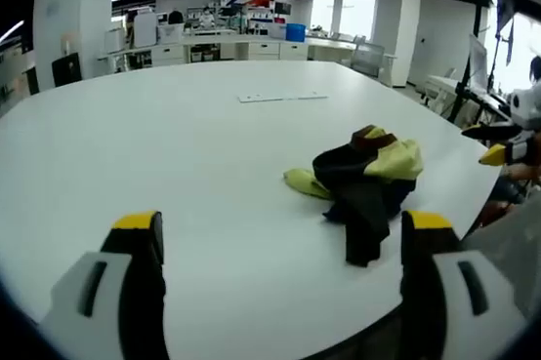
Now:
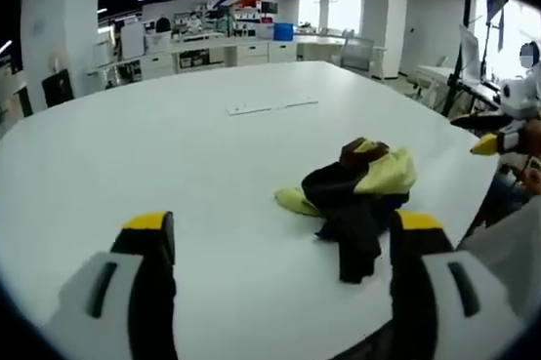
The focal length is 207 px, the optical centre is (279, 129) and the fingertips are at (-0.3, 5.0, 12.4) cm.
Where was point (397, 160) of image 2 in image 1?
[406, 148]
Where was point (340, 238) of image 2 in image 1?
[347, 221]
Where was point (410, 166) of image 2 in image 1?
[418, 155]
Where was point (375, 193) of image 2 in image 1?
[385, 177]
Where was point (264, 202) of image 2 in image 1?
[271, 184]
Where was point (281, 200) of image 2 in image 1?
[290, 180]
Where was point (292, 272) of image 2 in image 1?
[298, 251]
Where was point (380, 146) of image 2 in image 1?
[389, 135]
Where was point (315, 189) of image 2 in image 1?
[326, 169]
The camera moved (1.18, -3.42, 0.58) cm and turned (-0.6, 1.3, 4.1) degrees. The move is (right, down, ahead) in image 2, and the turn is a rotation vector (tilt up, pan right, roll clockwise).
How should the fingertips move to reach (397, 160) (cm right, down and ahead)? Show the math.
Match in image 1: (406, 148)
Lens distortion: too large to triangulate
Estimated depth: about 26.8 cm
Right of the camera: about 17.6 cm
Down from the camera: about 4.7 cm
Offset = (right, down, depth) - fingertips = (17.6, 4.7, 26.8) - (-0.3, 5.0, 12.4) = (17.9, -0.3, 14.4) cm
If I closed now, would that point be between the fingertips? no
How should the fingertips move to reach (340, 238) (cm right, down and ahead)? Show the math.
Match in image 1: (347, 221)
Lens distortion: too large to triangulate
Estimated depth: about 24.2 cm
Right of the camera: about 8.2 cm
Down from the camera: about 14.8 cm
Offset = (right, down, depth) - fingertips = (8.2, 14.8, 24.2) - (-0.3, 5.0, 12.4) = (8.5, 9.8, 11.8) cm
If I closed now, would that point be between the fingertips? no
